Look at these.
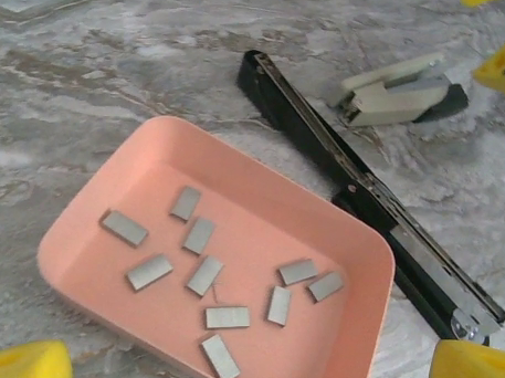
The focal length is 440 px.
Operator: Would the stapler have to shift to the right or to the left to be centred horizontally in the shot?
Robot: Left.
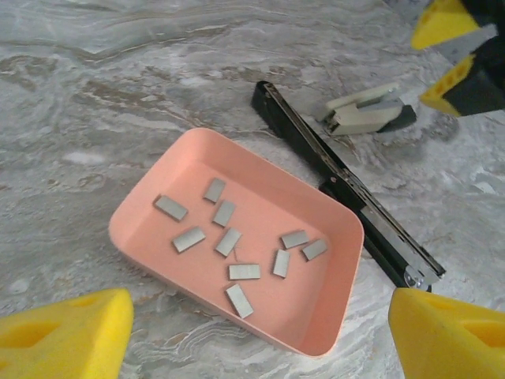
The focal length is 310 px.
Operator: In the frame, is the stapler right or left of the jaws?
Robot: Right.
